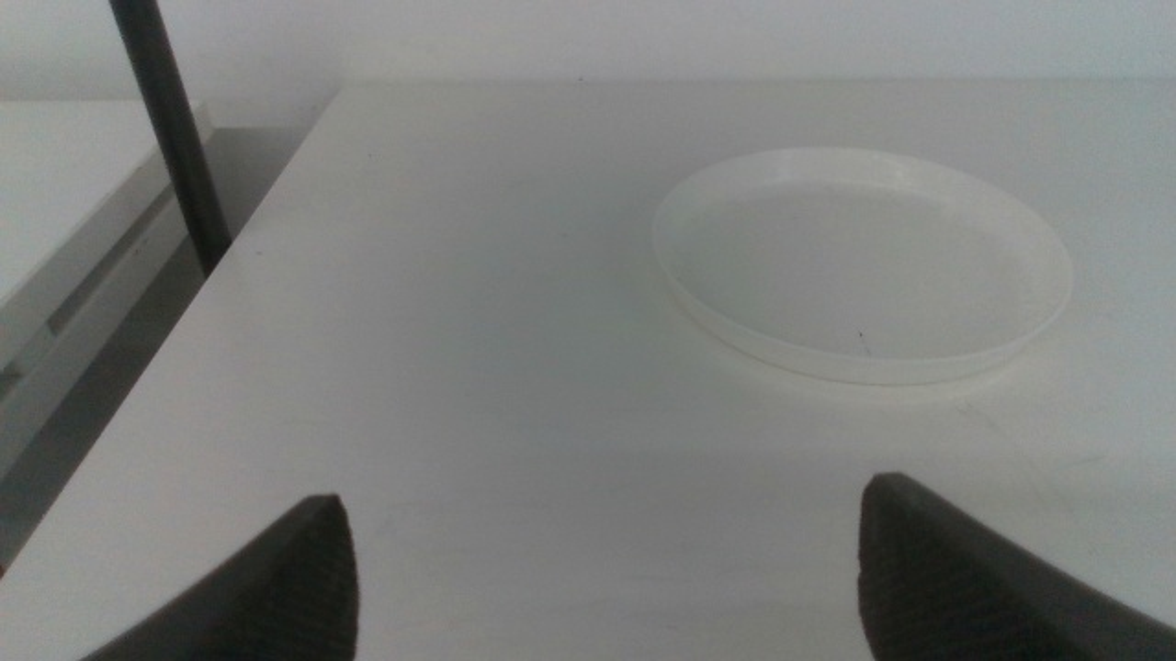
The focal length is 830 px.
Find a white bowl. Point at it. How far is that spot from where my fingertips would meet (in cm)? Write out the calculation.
Where the fingertips would meet: pixel (614, 547), depth ≈ 11.9 cm
White bowl: pixel (864, 261), depth ≈ 39.8 cm
Ahead = object depth − fingertip depth = 39.8 − 11.9 = 27.9 cm
Right of the fingertips ≈ 12.9 cm
Down from the fingertips ≈ -6.4 cm
Distance = √(ahead² + right² + down²) = √(27.9² + 12.9² + (-6.4)²) = 31.4 cm
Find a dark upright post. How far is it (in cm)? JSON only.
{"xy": [169, 127], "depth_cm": 38.8}
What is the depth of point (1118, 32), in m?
0.551
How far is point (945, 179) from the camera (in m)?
0.437
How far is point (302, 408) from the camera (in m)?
0.328
